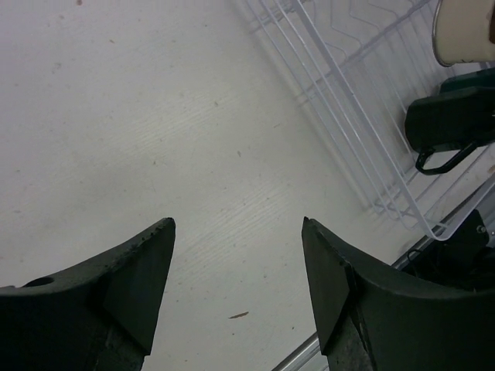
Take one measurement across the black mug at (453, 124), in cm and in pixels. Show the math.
Actual size ≈ 9.4 cm
Edges: (445, 92), (462, 160)
Size in pixels = √((462 - 445)² + (160 - 92)²) = 70 px
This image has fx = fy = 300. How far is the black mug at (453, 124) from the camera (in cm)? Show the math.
Depth = focal length × actual size / size in pixels = 300 × 9.4 / 70 = 40.3 cm
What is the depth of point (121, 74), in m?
0.325
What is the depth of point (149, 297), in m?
0.110
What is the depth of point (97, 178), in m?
0.320
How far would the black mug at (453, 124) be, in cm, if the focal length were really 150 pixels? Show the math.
Depth = focal length × actual size / size in pixels = 150 × 9.4 / 70 = 20.1 cm
